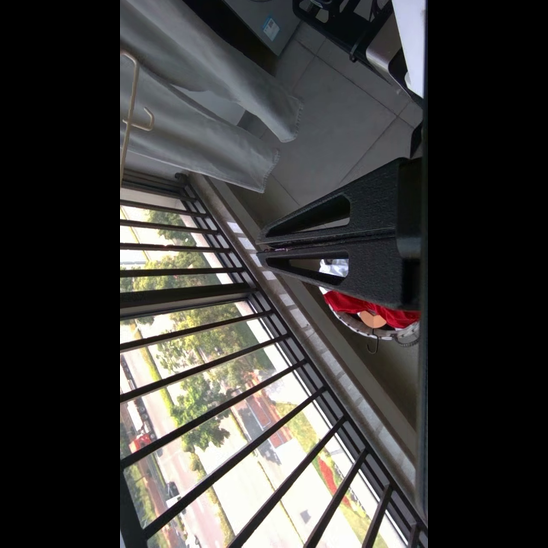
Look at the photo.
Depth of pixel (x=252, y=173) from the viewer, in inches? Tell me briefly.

Depth: 44.0 inches.

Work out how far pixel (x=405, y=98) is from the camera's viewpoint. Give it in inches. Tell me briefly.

About 49.9 inches from the camera.

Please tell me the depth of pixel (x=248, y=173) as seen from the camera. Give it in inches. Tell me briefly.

Somewhere near 43.5 inches.

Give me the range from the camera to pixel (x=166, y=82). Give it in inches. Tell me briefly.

28.9 inches.

